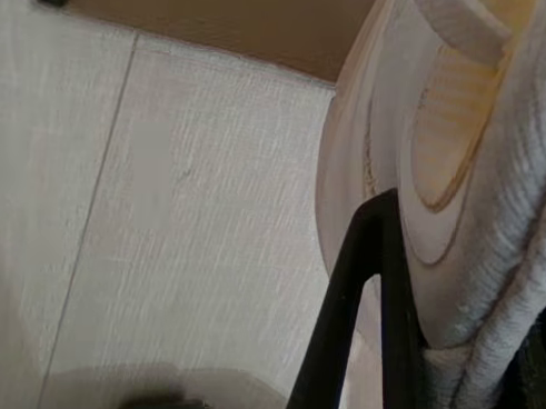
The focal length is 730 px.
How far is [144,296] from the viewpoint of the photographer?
46.3 cm

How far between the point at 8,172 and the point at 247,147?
0.124 meters

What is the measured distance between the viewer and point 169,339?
0.493m

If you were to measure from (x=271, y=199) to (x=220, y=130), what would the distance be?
62 mm

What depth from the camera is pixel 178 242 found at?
0.448m

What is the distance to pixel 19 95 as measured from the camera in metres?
0.365

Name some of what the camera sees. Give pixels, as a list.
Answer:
- grey mesh collar (515, 282)

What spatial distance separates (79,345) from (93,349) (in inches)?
0.40

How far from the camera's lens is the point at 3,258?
41.5 cm

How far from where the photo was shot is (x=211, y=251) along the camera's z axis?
0.462 meters

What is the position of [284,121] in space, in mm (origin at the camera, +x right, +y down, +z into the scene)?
(8, -47, 425)

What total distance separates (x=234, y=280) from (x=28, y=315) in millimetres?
123

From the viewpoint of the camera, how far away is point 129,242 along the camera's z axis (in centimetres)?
43.5

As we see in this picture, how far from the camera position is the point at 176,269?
460mm

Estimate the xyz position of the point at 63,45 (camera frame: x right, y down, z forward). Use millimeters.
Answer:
(-95, -73, 358)
